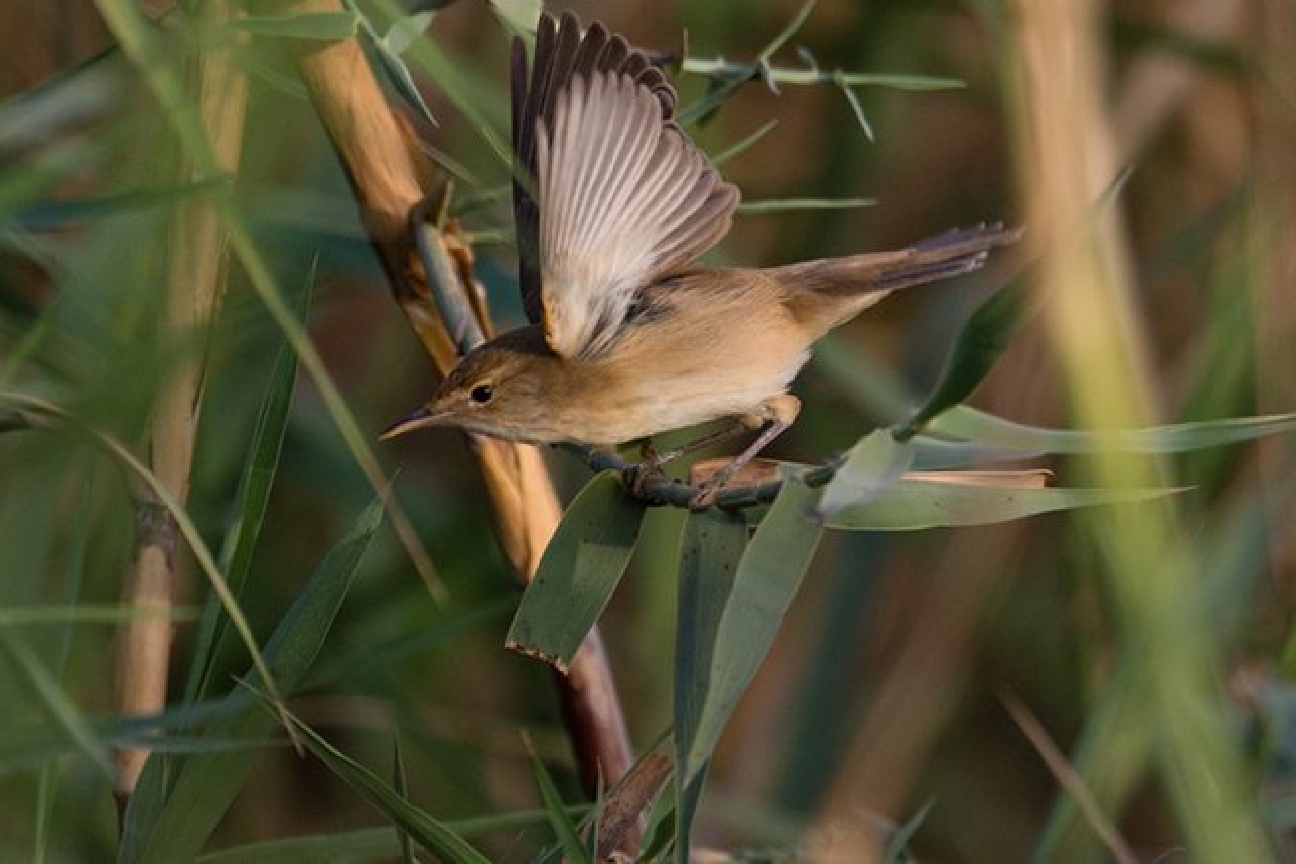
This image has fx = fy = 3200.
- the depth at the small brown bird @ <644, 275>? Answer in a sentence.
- Seen from the camera, the small brown bird @ <644, 275> lies at a depth of 63.2 cm.
